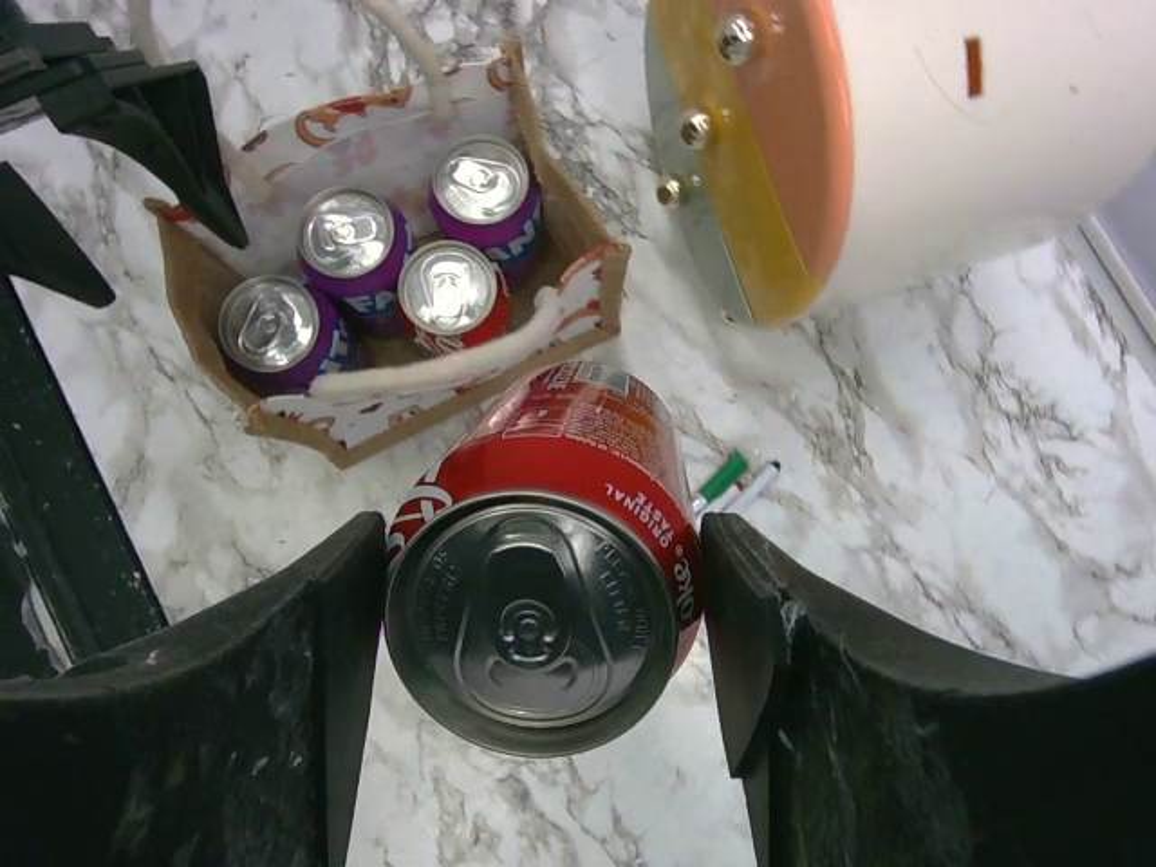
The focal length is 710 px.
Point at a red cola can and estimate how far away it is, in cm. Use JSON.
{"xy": [551, 542], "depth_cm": 12.1}
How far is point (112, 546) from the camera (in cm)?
48.1
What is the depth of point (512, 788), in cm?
47.1
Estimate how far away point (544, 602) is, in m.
0.12
